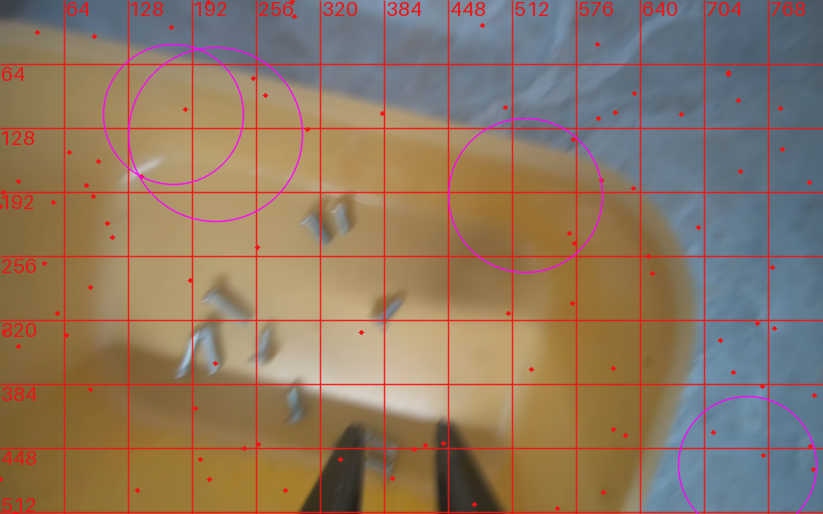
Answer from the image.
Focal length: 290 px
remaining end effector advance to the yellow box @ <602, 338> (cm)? Still 2.0 cm.
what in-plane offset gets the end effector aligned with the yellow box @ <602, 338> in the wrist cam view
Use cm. Go 7.2 cm to the right and 2.3 cm up.
